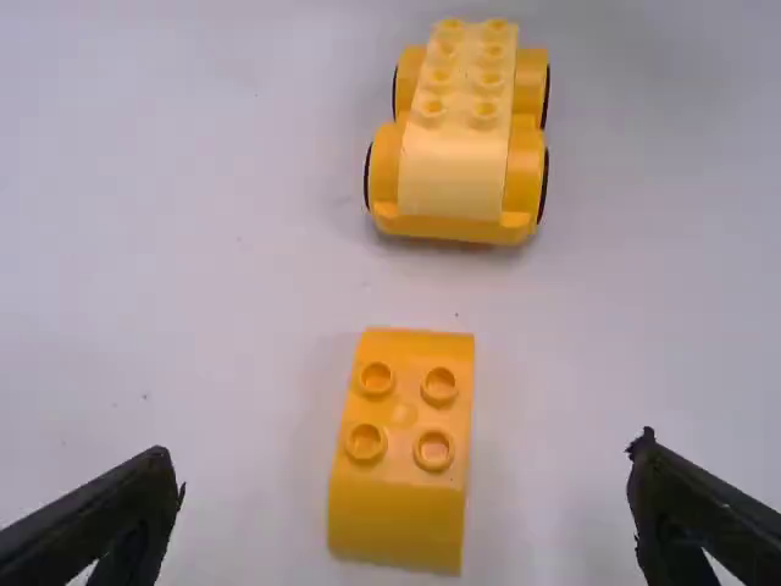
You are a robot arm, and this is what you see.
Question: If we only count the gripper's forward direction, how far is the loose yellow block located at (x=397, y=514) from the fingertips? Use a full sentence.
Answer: The along-axis distance from the fingertips to the loose yellow block located at (x=397, y=514) works out to 0.5 cm.

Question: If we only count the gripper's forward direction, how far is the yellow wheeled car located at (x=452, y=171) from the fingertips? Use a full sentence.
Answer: The along-axis distance from the fingertips to the yellow wheeled car located at (x=452, y=171) works out to 7.5 cm.

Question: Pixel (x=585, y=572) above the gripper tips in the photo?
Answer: No.

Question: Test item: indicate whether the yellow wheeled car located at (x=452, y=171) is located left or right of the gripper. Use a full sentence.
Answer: Relative to the end effector, the yellow wheeled car located at (x=452, y=171) falls on the right.

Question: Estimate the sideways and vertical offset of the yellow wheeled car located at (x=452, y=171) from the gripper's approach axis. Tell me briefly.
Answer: It's 1.5 cm right and 4.4 cm up.

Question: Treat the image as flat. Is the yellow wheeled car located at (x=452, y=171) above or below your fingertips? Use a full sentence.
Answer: In the image, the yellow wheeled car located at (x=452, y=171) is above the fingertips.

